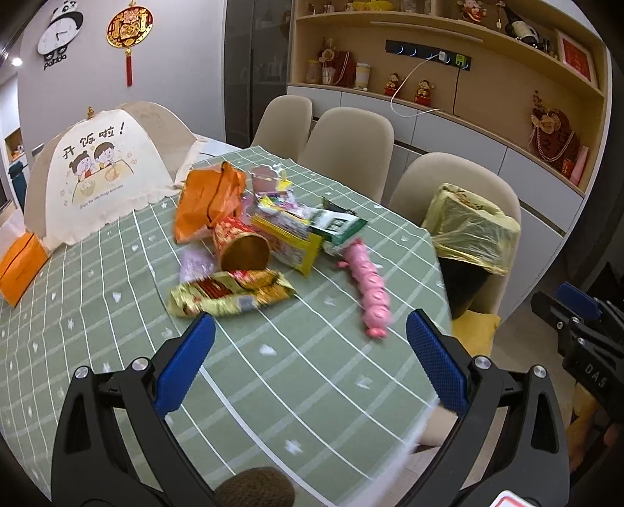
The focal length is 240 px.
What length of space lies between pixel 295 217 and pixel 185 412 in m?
0.257

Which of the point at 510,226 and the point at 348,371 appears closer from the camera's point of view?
the point at 348,371

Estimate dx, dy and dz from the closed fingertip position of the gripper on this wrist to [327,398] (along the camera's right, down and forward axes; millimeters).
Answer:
(17, 110, 69)

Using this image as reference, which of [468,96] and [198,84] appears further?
[198,84]

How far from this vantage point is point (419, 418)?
0.179m

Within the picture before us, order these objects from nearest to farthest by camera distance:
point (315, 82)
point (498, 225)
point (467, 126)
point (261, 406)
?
1. point (261, 406)
2. point (498, 225)
3. point (467, 126)
4. point (315, 82)

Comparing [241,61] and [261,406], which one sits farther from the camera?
[241,61]

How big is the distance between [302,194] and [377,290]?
0.283 meters

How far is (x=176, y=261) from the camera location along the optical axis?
12.42 inches

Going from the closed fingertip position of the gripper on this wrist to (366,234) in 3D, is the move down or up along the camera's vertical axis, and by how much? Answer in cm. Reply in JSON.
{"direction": "up", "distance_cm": 6.0}

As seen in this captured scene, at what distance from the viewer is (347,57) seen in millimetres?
1109

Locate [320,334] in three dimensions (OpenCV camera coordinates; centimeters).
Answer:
(1.2, 9.5, 25.4)

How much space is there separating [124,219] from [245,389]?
41.6cm

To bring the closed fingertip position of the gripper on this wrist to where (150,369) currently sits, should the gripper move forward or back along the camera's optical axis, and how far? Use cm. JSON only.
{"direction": "back", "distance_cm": 6.9}

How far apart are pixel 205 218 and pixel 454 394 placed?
1.182 ft

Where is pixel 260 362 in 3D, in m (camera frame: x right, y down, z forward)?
(-0.050, 0.117, 0.223)

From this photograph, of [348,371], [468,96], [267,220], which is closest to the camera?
[348,371]

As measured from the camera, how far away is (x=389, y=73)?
1033mm

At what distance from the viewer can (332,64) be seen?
1.188m

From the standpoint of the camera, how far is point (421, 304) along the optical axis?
0.965ft

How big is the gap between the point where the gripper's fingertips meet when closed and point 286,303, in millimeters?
158

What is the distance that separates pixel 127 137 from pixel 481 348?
99.5 centimetres

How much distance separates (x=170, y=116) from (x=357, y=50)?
1156mm

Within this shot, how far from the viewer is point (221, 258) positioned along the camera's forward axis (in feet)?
0.854

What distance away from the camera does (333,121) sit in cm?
96.9

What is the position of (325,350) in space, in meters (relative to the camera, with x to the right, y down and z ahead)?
(0.016, 0.109, 0.240)

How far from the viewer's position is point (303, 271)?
316 millimetres
